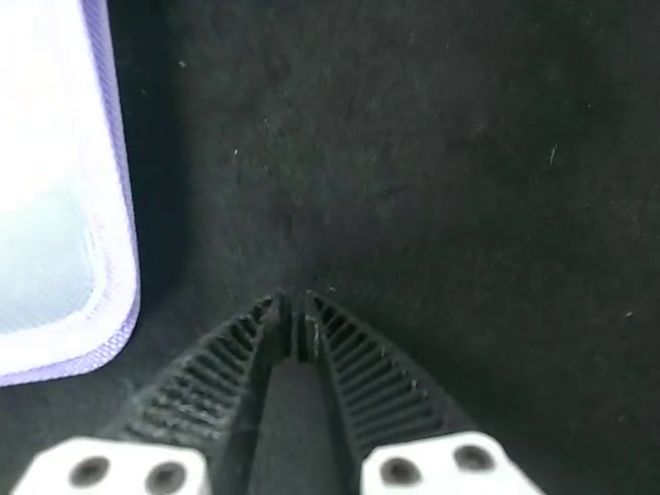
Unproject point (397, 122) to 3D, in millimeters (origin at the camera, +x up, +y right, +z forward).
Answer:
(37, 23, 143)

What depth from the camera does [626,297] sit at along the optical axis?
138 mm

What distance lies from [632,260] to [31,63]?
0.19 meters

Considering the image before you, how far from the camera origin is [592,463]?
0.443 feet

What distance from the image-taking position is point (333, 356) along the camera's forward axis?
4.20 inches

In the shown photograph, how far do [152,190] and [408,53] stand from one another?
0.293 ft

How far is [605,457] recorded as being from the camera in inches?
5.32

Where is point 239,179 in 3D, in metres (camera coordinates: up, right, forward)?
(0.019, -0.026, 0.142)

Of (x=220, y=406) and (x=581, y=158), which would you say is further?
(x=581, y=158)

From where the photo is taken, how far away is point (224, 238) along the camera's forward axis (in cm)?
14.2

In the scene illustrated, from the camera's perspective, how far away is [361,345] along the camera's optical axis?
106 mm

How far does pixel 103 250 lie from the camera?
131mm

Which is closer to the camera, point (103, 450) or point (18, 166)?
point (103, 450)

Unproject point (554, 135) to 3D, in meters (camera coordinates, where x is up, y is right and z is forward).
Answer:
(0.032, 0.069, 0.141)

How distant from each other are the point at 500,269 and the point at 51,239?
0.14m

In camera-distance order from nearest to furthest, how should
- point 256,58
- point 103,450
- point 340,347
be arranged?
point 103,450 → point 340,347 → point 256,58

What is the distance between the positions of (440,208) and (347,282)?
0.04 metres

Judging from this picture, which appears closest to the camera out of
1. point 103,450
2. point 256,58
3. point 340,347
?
point 103,450

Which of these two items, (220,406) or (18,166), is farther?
(18,166)

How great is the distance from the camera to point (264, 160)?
5.60 inches

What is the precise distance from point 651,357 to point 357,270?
0.09 metres

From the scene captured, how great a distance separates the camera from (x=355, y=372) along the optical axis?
0.334ft
